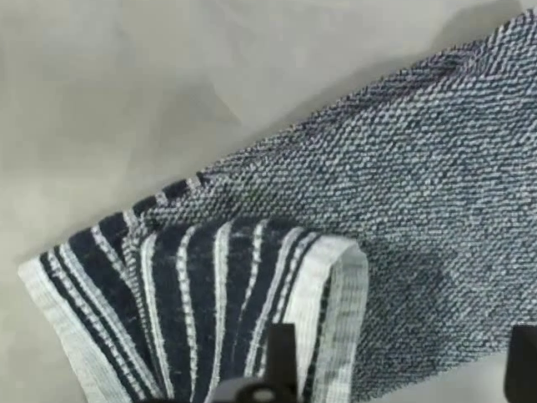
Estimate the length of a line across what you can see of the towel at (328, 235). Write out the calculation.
True size ≈ 16.3 cm
Edge pixels: (281, 132), (398, 387)
Size in the image = √((398 − 281)² + (387 − 132)²) = 281 px
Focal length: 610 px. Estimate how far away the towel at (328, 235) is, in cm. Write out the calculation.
Depth = focal length × true size ÷ size in the image = 610 × 16.3 ÷ 281 = 35.4 cm
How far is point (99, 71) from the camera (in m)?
0.320
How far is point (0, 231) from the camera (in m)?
0.346
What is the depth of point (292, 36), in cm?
31.6
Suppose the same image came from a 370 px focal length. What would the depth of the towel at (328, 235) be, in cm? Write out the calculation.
Depth = focal length × true size ÷ size in the image = 370 × 16.3 ÷ 281 = 21.5 cm
